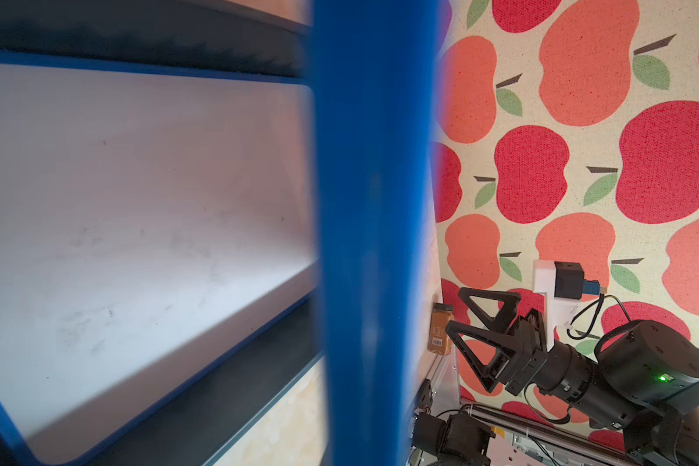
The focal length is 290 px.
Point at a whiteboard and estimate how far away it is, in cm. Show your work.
Location: (129, 248)
Edges: (129, 73), (129, 421)
Apparent size = 421 - 73 = 348 px
Physical size ≈ 20.9 cm
Distance = focal length * physical size / apparent size = 290 * 20.9 / 348 = 17.4 cm
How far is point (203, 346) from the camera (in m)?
0.234
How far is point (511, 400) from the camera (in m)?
0.824
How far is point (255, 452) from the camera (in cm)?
29.4
